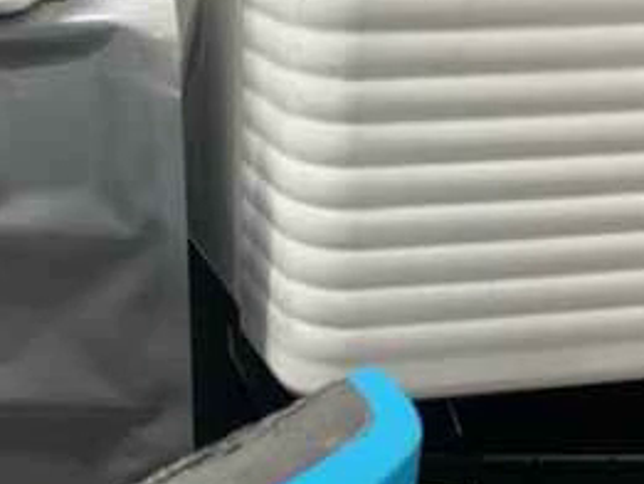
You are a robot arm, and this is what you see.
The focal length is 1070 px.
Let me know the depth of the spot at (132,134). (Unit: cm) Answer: Roughly 19.0 centimeters
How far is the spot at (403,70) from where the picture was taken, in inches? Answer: Roughly 7.3 inches
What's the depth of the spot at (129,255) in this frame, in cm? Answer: Roughly 19.9 centimeters
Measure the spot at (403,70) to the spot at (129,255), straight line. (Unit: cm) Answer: Roughly 6.1 centimeters
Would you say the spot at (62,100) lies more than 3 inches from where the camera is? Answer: Yep
